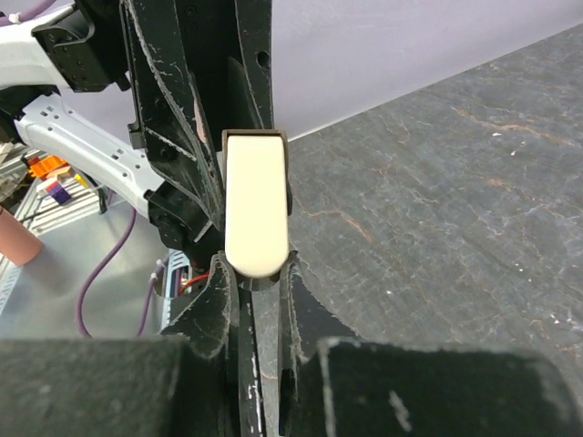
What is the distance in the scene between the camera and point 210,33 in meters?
0.204

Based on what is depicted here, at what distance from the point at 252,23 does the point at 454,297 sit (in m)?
0.338

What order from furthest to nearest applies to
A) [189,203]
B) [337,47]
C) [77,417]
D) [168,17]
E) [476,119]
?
[337,47], [476,119], [189,203], [168,17], [77,417]

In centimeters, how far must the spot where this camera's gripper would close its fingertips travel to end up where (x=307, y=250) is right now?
37.7

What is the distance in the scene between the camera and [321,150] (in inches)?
26.45

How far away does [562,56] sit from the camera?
62.8 centimetres

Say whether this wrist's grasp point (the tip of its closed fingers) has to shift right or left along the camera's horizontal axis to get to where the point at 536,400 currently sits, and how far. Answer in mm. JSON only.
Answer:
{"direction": "right", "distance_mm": 30}

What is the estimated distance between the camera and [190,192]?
209 millimetres

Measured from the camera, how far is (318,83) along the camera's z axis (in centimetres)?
74.5

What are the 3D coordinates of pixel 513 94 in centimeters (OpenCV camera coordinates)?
(32.9, -18.5, 60.4)

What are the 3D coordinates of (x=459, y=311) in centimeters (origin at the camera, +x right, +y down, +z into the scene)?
(16.6, 9.3, 40.1)

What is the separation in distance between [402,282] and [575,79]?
41.1 cm

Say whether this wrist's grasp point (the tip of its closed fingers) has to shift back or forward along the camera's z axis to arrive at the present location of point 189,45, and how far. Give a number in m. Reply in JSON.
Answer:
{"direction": "forward", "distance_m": 0.053}

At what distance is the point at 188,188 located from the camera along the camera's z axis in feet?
0.697

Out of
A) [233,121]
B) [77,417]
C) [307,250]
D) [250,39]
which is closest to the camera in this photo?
[77,417]

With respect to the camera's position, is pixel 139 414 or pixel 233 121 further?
pixel 233 121

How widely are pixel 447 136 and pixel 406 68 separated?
234 millimetres

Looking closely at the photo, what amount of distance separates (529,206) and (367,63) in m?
0.410

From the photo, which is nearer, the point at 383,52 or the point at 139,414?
the point at 139,414

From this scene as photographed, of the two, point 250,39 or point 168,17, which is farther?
point 250,39

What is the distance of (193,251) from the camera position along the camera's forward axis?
50.6 centimetres

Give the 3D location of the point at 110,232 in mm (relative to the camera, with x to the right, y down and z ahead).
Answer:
(-339, 26, 714)

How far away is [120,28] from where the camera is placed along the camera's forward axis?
0.952 feet

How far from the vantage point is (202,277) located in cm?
53.3

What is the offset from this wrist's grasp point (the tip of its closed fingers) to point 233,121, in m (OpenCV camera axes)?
(-0.022, -0.073, 0.074)

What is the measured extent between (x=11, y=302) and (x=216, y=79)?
0.684 metres

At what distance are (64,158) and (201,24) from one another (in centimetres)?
37.0
